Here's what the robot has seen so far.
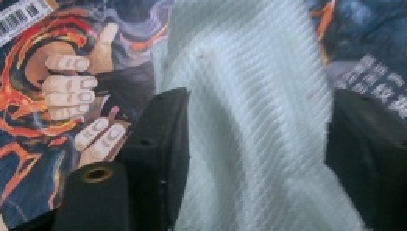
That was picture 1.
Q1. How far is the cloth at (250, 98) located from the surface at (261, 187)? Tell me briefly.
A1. It's about 3.4 cm.

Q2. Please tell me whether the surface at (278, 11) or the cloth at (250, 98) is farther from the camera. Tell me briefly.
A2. Farther: the surface at (278, 11)

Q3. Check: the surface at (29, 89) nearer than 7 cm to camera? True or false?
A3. False

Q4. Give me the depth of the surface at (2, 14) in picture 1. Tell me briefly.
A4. Looks like 18.0 cm.

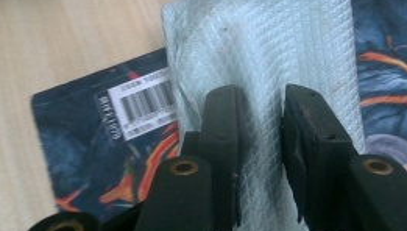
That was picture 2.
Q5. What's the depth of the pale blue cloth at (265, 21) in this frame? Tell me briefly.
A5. I'd say 9.9 cm.

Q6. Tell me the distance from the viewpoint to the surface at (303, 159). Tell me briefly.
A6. Somewhere near 7.7 cm.

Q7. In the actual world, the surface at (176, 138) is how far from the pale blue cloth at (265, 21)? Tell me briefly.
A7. Roughly 4.7 cm in a straight line.

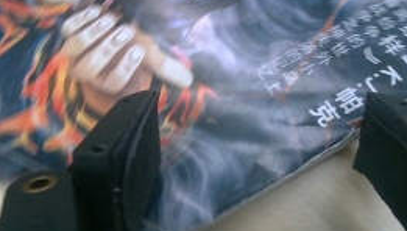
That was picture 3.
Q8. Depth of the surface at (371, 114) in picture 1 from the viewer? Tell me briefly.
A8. I'd say 7.9 cm.

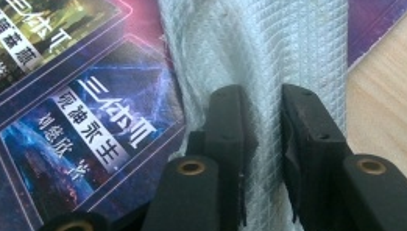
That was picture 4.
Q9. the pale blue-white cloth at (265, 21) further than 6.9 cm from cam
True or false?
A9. True

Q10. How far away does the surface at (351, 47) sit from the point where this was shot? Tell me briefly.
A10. Estimated at 12.6 cm.

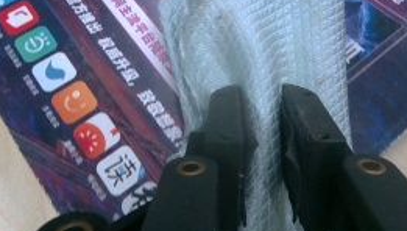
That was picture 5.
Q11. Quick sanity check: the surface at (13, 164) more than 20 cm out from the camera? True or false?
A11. False

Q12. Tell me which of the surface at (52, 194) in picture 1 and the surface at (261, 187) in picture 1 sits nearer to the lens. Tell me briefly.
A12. The surface at (261, 187) in picture 1 is closer.

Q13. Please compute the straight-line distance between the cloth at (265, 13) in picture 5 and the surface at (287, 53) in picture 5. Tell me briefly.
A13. Approximately 1.4 cm.

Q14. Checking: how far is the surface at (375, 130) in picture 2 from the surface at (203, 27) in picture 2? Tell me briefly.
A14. About 6.9 cm apart.

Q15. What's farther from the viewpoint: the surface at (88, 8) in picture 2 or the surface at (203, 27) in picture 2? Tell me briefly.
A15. Looks like the surface at (88, 8) in picture 2.

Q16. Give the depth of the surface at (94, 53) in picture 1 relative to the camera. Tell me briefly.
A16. Approximately 16.3 cm.

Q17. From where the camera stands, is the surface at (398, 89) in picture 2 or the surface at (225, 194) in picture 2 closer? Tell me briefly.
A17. The surface at (225, 194) in picture 2, by the look of it.

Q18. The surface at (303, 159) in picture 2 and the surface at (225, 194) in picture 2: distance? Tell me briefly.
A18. It's about 2.0 cm.

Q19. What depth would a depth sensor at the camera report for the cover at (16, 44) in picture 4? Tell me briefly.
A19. Around 12.5 cm.

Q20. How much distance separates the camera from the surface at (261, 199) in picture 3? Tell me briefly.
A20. The camera is 10.9 cm from the surface at (261, 199) in picture 3.

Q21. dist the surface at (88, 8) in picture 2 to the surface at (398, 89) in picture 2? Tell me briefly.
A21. roughly 12.7 cm

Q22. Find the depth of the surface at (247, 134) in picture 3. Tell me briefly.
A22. It's roughly 9.0 cm from the lens.

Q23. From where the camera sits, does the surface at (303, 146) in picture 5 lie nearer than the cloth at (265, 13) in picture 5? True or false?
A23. True

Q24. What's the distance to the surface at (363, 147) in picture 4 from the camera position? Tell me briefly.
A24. 12.3 cm.

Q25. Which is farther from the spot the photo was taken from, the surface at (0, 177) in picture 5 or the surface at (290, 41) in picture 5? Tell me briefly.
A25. The surface at (0, 177) in picture 5 is the farther one.

